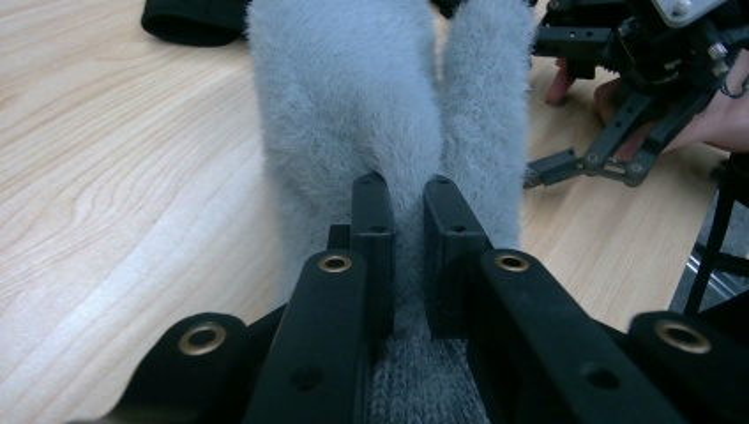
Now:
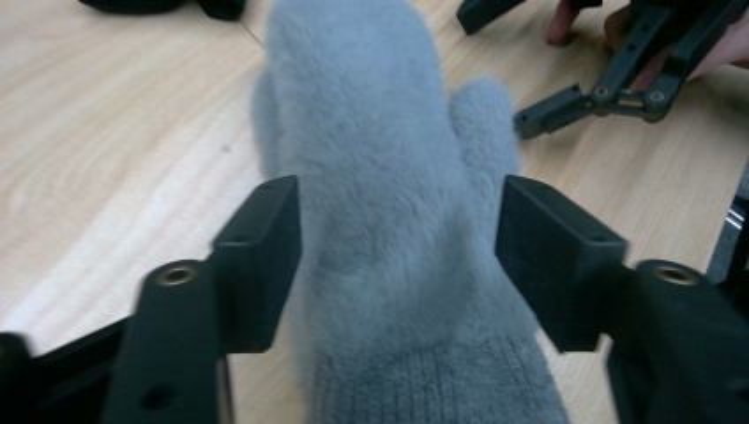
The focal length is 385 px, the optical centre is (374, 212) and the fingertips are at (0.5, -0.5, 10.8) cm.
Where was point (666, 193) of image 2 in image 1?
[638, 243]
